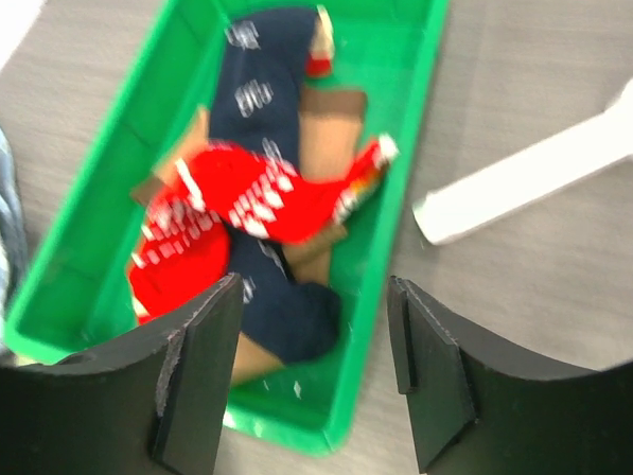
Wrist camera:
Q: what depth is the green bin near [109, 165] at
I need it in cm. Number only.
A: 33.4
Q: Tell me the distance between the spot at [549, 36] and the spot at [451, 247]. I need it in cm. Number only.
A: 21.0
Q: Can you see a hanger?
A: no
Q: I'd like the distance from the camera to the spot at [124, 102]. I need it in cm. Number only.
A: 33.8
